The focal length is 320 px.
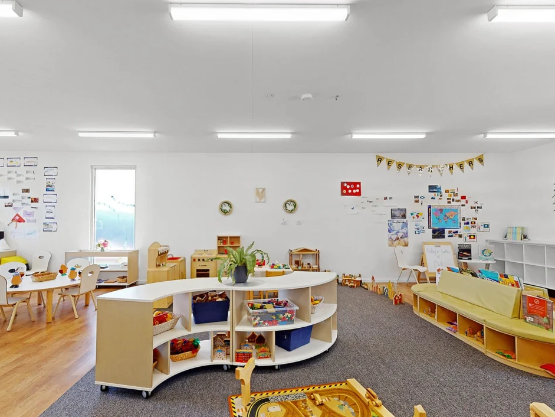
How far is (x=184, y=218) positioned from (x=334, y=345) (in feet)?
15.3

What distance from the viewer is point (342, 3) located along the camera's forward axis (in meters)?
2.28

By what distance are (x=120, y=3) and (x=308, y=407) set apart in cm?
296

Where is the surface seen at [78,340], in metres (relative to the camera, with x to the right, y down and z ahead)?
(-2.40, 1.58, 3.88)

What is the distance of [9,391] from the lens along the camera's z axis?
8.92 feet

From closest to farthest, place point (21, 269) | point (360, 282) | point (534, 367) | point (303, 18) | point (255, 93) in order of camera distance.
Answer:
point (303, 18) < point (534, 367) < point (255, 93) < point (21, 269) < point (360, 282)

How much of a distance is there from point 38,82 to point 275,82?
2.62 meters

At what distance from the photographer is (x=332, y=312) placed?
3487 mm

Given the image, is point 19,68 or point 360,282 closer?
point 19,68

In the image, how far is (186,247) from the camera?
7143 millimetres

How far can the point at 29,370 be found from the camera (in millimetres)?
3124

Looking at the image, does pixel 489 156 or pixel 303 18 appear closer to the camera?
pixel 303 18

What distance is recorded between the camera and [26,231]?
7.02 meters

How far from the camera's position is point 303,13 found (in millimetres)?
2341

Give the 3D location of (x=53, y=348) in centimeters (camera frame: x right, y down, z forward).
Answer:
(-253, 158, 365)

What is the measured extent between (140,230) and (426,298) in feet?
19.2

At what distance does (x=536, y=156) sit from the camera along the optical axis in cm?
664

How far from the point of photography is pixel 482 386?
8.98ft

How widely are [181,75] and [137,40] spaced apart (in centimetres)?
68

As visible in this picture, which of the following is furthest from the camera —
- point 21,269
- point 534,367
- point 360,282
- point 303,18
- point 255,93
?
point 360,282

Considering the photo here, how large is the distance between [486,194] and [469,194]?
0.40 metres

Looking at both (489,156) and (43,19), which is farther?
(489,156)

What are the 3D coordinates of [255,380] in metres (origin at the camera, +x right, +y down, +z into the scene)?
(-0.20, 1.51, 2.81)
